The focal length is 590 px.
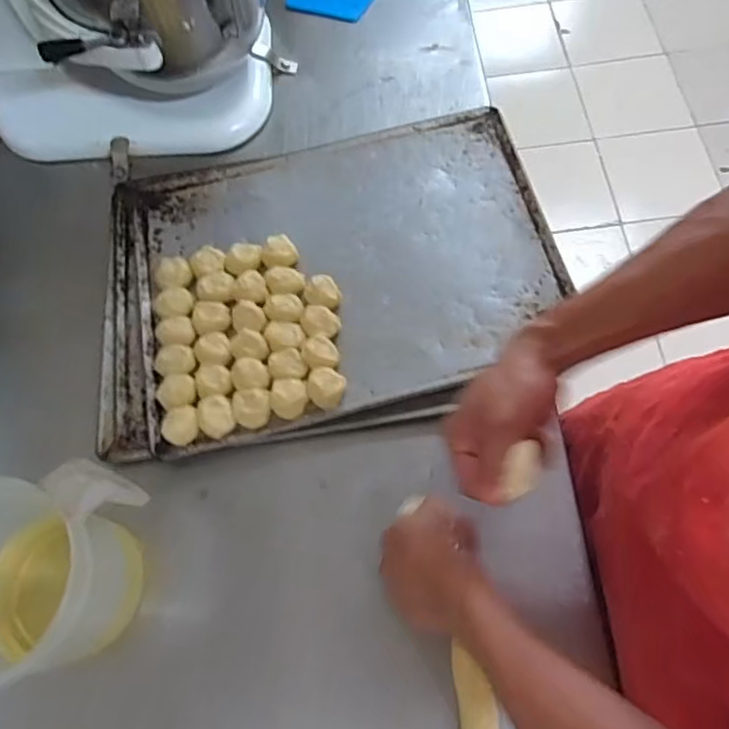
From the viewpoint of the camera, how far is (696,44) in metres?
1.779

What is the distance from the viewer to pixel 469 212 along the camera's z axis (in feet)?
2.151

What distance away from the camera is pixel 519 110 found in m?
1.707

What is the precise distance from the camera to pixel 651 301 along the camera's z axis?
15.40 inches

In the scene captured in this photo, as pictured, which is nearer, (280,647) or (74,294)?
(280,647)

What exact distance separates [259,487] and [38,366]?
29.2 centimetres

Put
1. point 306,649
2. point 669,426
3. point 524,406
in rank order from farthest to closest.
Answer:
point 306,649, point 669,426, point 524,406

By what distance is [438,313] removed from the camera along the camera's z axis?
0.616m

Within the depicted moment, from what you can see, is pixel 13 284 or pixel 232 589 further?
pixel 13 284

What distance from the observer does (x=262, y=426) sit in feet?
1.916

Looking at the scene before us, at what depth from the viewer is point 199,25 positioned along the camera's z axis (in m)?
0.612

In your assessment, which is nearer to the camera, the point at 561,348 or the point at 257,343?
the point at 561,348

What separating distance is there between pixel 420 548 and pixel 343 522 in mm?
136

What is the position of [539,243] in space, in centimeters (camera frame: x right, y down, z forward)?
(19.0, -13.2, 62.9)

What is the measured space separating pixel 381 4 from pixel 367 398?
1.934 ft

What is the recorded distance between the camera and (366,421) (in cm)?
58.8

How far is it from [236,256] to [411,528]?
0.347 m

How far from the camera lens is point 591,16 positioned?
6.076 ft

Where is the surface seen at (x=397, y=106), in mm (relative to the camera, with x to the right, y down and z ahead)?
(42, -332, 740)

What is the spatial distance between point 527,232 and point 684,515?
365 mm

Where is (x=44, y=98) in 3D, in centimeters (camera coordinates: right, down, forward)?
(-39.1, -32.5, 71.4)

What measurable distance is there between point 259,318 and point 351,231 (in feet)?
0.495

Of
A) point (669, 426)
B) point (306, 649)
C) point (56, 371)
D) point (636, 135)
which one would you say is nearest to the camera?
point (669, 426)
